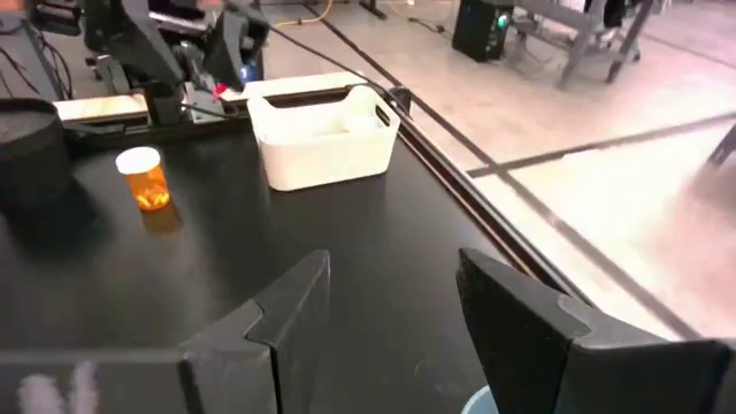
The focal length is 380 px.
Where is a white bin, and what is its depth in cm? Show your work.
Location: (326, 143)
Opposite edges: (259, 145), (397, 129)
Apparent size = √((397 - 259)² + (145 - 129)²) = 139 px
True size ≈ 18.1 cm
Depth = focal length · true size / apparent size = 380 · 18.1 / 139 = 49.5 cm
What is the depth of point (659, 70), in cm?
350.2
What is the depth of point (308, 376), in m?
0.08
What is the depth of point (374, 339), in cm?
35.4
